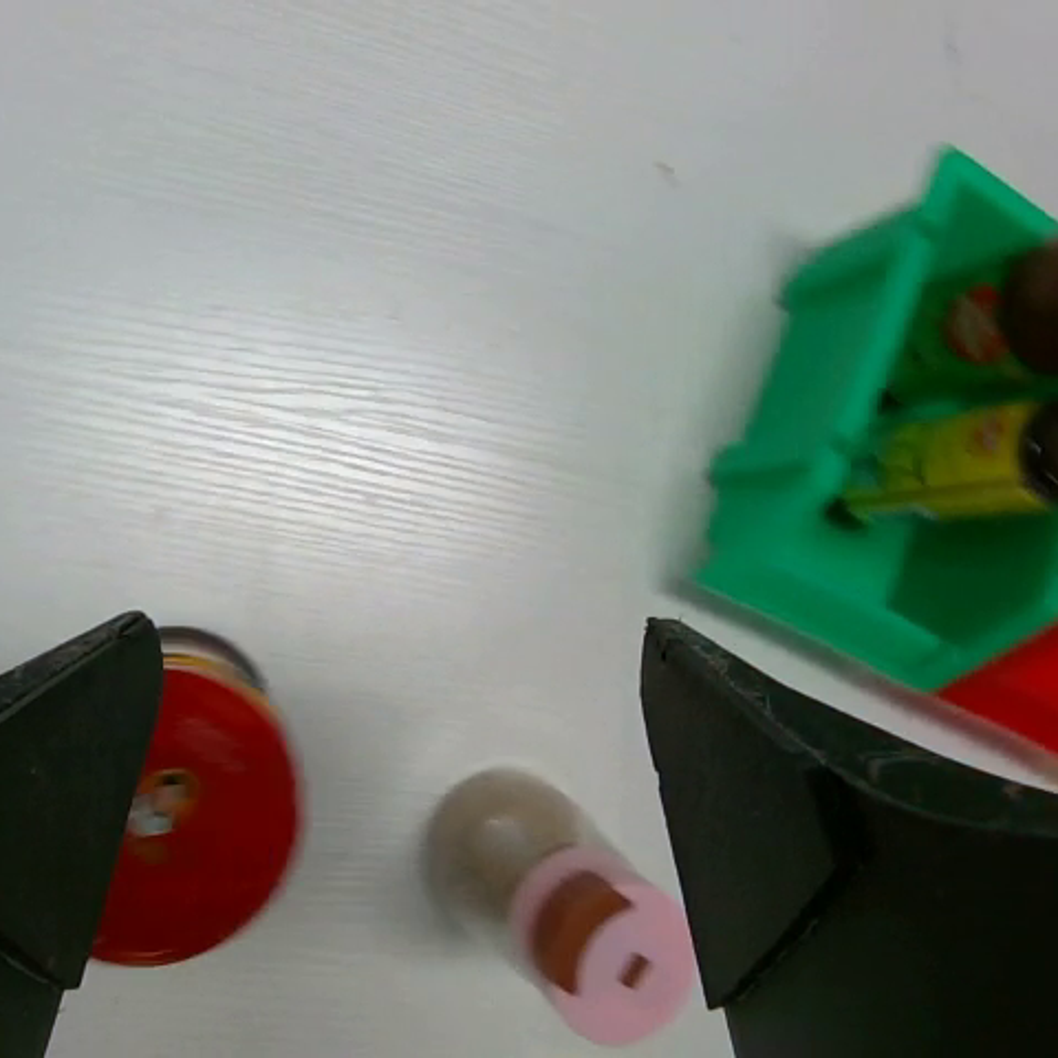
<question>Is the breadth of the bottle seen at (x=521, y=869) smaller than 2.3 centimeters?</question>
<answer>No.</answer>
<question>Depth estimate for the bottle seen at (x=521, y=869), please. Answer in centimeters. No need to be exact.</question>
<answer>28 centimeters.</answer>
